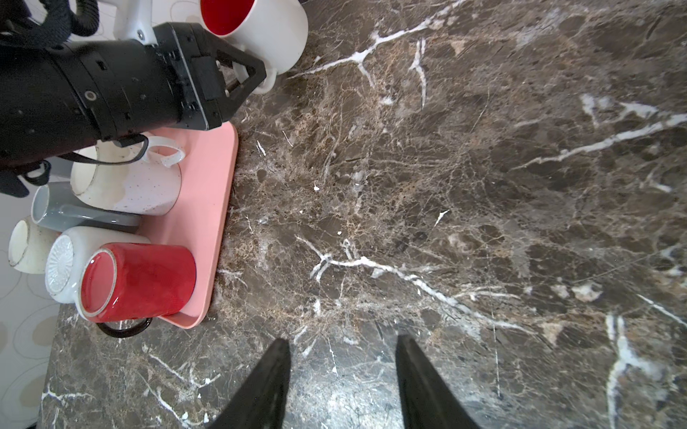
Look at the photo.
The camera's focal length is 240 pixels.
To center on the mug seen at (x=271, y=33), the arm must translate left.
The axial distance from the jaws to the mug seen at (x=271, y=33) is 9.0in.
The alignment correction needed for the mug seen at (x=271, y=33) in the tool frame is 2.7in to the left and 5.1in up.
